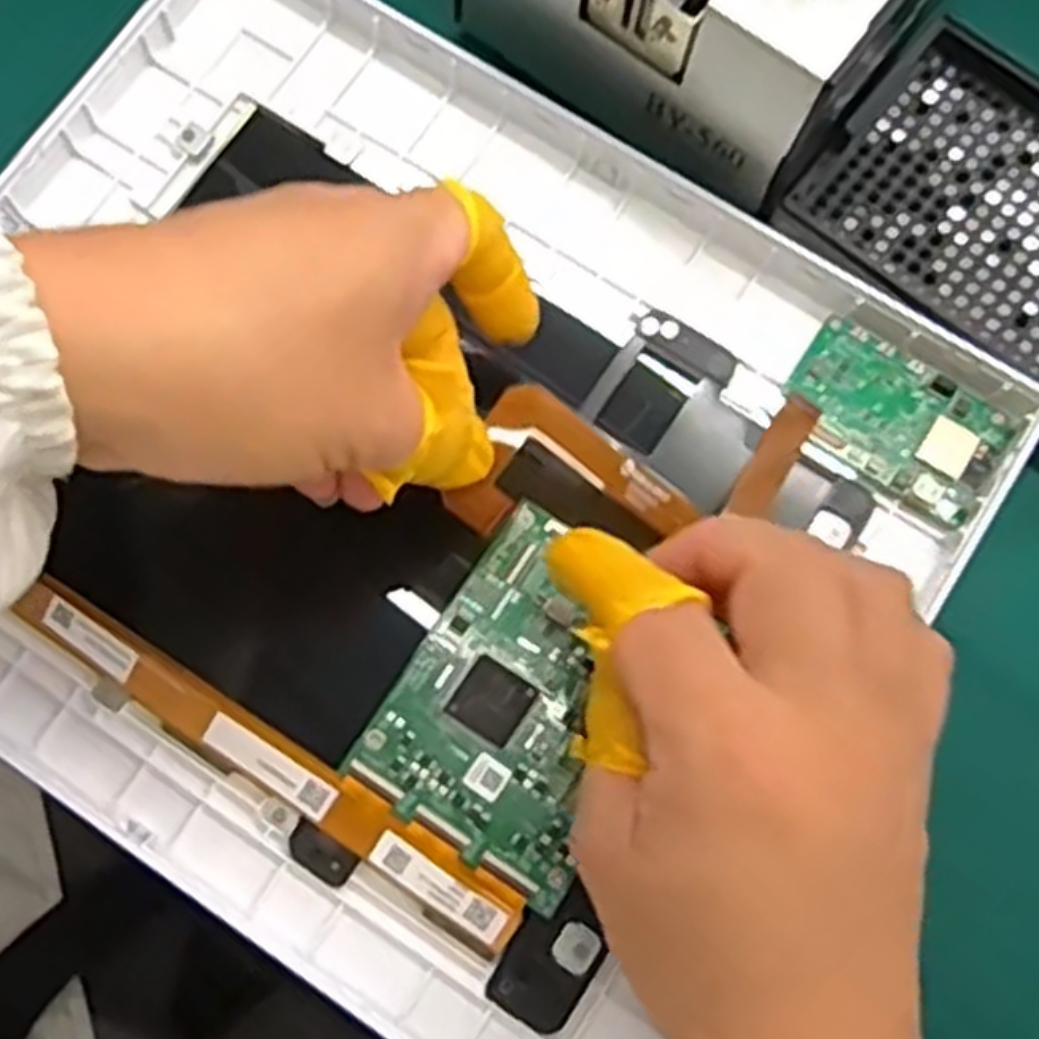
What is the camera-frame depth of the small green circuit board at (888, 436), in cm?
32.7
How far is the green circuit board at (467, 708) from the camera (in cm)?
30.5
